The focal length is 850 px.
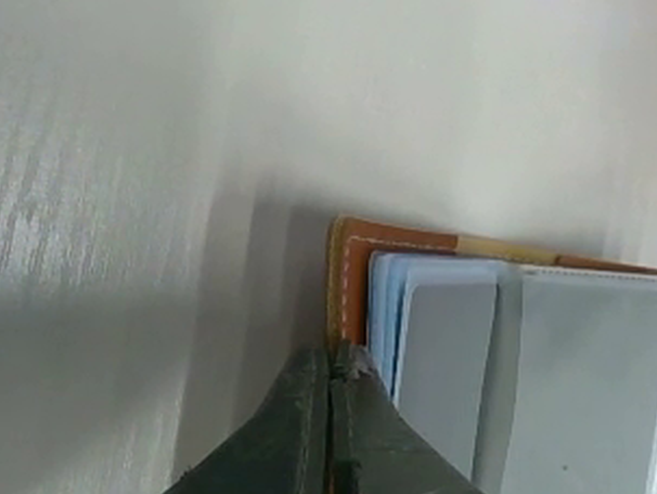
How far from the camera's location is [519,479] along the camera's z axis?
186 mm

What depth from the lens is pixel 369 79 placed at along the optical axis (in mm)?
167

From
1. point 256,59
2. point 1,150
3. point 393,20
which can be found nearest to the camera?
point 1,150

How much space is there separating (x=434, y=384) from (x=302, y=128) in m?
0.056

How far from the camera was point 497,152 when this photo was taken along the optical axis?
199mm

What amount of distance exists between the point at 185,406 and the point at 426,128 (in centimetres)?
7.9

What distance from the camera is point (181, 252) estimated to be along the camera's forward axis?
141mm

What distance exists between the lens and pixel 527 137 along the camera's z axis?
0.679ft

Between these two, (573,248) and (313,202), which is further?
(573,248)

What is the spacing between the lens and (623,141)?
0.240 m

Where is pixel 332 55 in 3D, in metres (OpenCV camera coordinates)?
(0.001, -0.037, 0.160)

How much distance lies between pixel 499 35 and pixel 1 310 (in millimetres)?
129

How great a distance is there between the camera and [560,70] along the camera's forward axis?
214 millimetres

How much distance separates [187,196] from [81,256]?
2.1 cm

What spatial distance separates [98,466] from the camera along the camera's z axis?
134 millimetres

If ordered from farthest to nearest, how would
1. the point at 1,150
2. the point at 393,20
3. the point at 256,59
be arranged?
the point at 393,20
the point at 256,59
the point at 1,150

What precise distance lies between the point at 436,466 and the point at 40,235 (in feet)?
0.227

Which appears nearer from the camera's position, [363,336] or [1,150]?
[1,150]

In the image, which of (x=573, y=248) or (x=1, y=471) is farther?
(x=573, y=248)

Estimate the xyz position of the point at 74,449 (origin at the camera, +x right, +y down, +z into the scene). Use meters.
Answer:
(-0.040, 0.032, 0.131)

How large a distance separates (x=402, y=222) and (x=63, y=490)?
0.087 metres

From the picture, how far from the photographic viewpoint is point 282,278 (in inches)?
6.18

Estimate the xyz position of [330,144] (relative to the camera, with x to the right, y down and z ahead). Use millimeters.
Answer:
(1, -21, 162)
